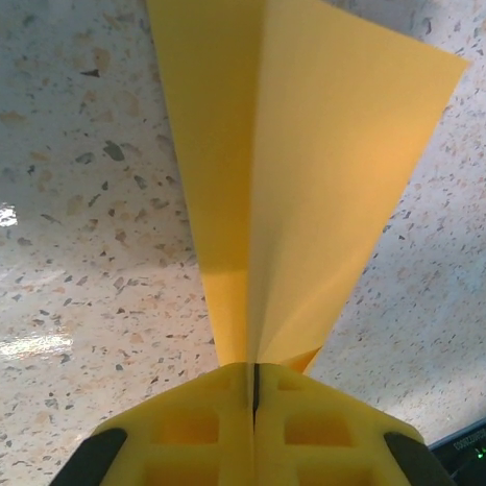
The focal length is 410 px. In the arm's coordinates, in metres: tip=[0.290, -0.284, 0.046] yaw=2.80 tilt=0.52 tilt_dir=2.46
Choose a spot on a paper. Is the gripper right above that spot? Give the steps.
Paper: at (294, 95)
Where the gripper would land: (199, 292)
Offset right in the picture ≈ 0.028 m
Offset up in the picture ≈ 0.052 m
Picture right, in the arm's axes = (cos(yaw), sin(yaw)) = (cos(2.80), sin(2.80)) = (-0.942, 0.335)
Picture up, in the arm's axes = (-sin(yaw), cos(yaw)) = (-0.335, -0.942)
Move = offset right * picture right + offset up * picture up = 0.028 * (-0.942, 0.335) + 0.052 * (-0.335, -0.942) = (-0.044, -0.040) m
Target = tip + move = (0.290, -0.284) + (-0.044, -0.040) = (0.246, -0.324) m
Distance to move = sqrt((-0.044)^2 + (-0.040)^2) = 0.059 m
Lined up (within 0.02 m)? 0.059 >= 0.02, so no
